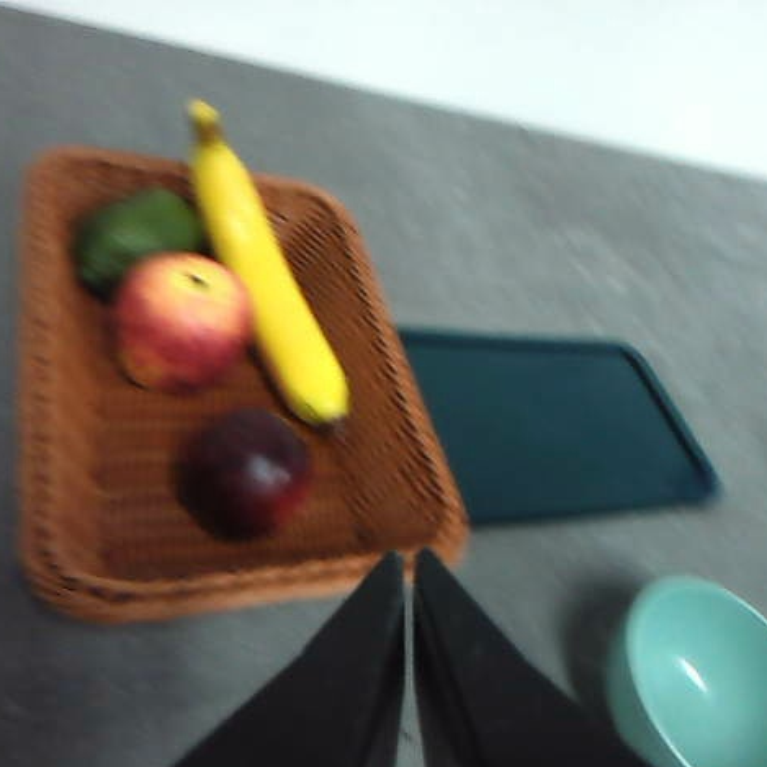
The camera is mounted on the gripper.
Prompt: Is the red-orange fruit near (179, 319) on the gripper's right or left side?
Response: Hmm, left.

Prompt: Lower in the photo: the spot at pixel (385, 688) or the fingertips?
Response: In the photo, the spot at pixel (385, 688) appears lower than the fingertips.

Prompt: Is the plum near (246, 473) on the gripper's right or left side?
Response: Hmm, left.

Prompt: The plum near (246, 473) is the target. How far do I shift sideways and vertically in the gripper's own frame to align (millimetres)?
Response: To center the plum near (246, 473) on the tool axis, the gripper moves 75 millimetres to the left and 81 millimetres down.

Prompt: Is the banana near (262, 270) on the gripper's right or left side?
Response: Hmm, left.

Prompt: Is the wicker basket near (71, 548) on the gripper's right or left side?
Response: Hmm, left.

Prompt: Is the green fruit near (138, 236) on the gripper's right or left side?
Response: Hmm, left.

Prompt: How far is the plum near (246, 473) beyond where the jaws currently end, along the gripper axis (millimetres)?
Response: 198 millimetres along the approach axis.

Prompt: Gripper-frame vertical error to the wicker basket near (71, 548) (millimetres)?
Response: For the arm to point straight at the wicker basket near (71, 548), its up/down shift in the gripper's own frame is 90 millimetres down.

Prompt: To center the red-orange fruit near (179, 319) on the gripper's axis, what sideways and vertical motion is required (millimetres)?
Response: Move 115 millimetres to the left and 24 millimetres down.

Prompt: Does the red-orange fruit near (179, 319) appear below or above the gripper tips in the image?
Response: In the image, the red-orange fruit near (179, 319) is above the gripper tips.

